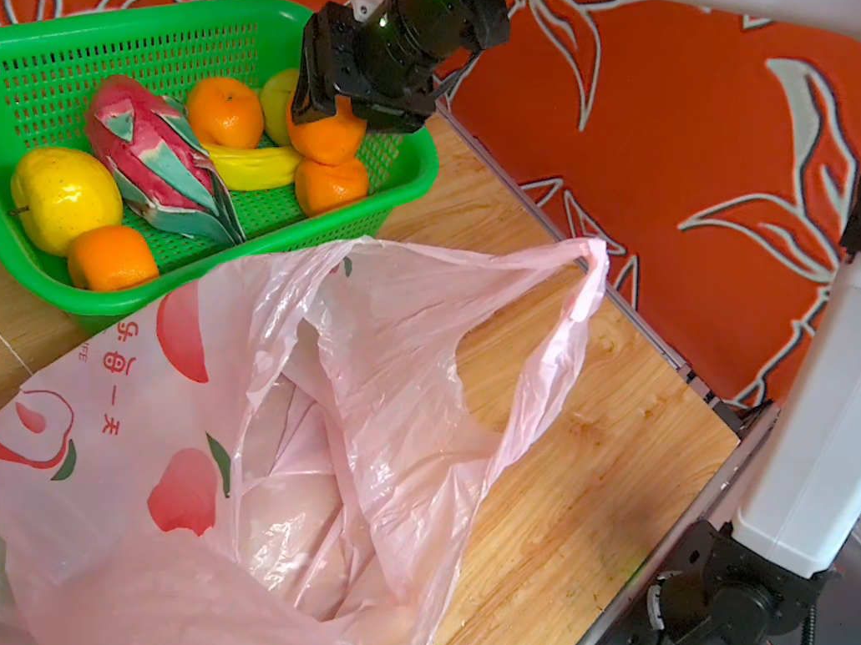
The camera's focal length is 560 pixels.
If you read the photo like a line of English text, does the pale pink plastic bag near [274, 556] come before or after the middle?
before
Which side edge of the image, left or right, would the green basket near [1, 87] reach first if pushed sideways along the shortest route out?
left
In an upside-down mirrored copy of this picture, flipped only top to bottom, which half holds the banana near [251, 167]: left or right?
left
